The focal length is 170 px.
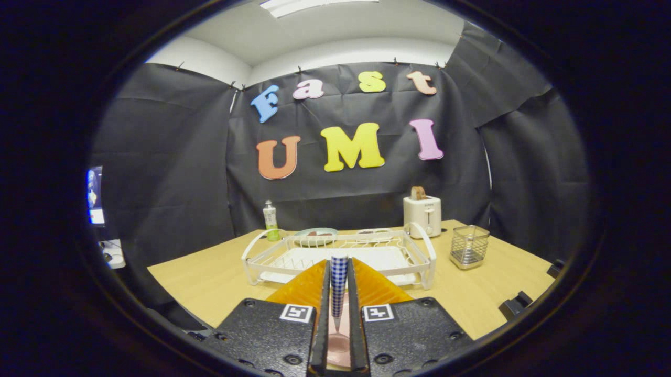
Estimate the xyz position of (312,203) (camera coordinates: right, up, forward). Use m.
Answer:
(-0.161, -0.070, 0.981)

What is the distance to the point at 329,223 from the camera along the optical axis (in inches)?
37.99

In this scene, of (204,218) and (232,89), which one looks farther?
(232,89)

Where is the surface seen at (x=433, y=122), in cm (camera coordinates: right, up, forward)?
(60.3, 52.3, 87.4)

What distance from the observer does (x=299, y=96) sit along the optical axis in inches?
38.58

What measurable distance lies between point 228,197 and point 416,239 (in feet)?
3.881

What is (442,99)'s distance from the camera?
84.2 cm

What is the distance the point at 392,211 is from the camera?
0.916 meters

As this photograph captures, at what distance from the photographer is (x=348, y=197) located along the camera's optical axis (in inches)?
37.55

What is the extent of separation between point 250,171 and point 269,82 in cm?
89.3

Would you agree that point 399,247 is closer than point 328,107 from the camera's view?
Yes

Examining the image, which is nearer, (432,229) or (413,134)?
(432,229)

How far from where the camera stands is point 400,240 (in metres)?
0.587

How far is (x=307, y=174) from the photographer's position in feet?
3.240

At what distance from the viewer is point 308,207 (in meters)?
0.984

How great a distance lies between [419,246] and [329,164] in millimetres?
703

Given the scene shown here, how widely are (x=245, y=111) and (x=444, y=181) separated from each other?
153.7 cm

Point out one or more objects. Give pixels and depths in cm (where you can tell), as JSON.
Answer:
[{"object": "white toaster", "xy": [422, 214], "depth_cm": 57.3}, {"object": "small metal mesh basket", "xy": [469, 246]}, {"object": "spoon", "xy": [339, 285]}, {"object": "white wire dish rack", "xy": [419, 246]}, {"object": "wooden table", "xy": [209, 283]}, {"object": "paler plate", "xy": [374, 232]}]
